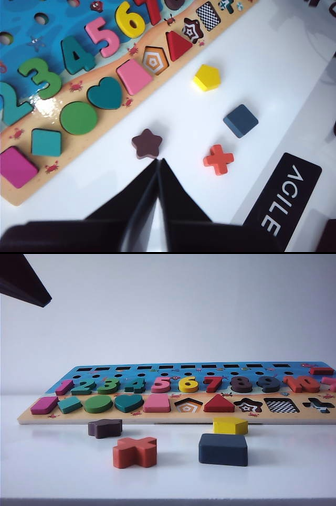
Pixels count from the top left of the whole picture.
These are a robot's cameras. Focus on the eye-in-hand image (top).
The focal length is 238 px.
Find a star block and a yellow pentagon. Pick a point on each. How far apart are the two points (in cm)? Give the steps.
Star block: at (146, 144), depth ≈ 26.8 cm
Yellow pentagon: at (207, 78), depth ≈ 30.6 cm
Offset across the image ≈ 11.1 cm
Depth offset = 30.6 - 26.8 = 3.8 cm
Straight-line distance = sqrt(offset across the image^2 + depth offset^2) = sqrt(11.1^2 + 3.8^2) = 11.7 cm
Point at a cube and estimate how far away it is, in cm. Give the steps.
Pixel: (241, 119)
Opposite edges: (230, 129), (250, 112)
Size in the image = sqrt((250 - 230)^2 + (129 - 112)^2) = 26 px
True size ≈ 3.4 cm
Depth = focal length * true size / size in the image = 238 * 3.4 / 26 = 31.1 cm
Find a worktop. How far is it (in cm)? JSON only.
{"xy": [173, 126], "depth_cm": 29.0}
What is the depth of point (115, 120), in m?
0.273
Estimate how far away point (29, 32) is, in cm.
24.5
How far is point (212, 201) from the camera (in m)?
0.268
